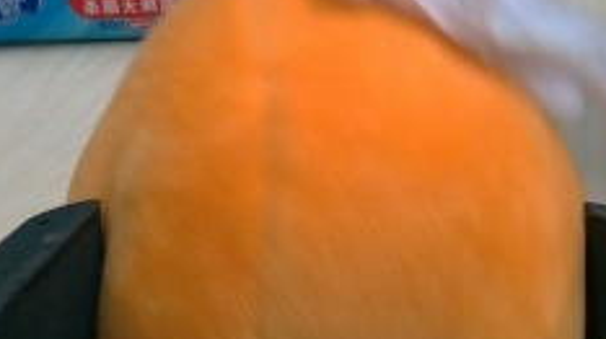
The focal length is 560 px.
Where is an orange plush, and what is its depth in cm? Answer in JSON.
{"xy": [327, 172], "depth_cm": 7.5}
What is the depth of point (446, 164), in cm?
7.7
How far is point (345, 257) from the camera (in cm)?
7.3
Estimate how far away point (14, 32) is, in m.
0.29
